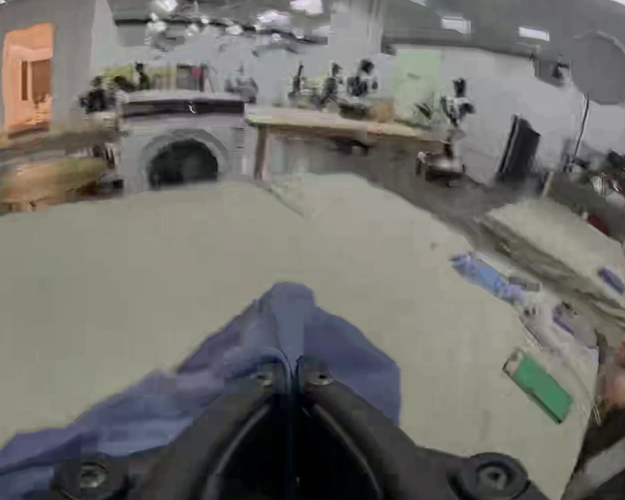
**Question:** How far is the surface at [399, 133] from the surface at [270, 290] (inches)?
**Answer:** 70

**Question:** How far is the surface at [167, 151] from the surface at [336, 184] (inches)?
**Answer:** 30

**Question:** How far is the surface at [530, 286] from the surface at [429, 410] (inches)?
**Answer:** 22

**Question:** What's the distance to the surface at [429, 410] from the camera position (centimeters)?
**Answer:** 33

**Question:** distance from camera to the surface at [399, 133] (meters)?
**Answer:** 1.86

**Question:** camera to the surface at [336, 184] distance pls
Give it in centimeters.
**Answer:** 105

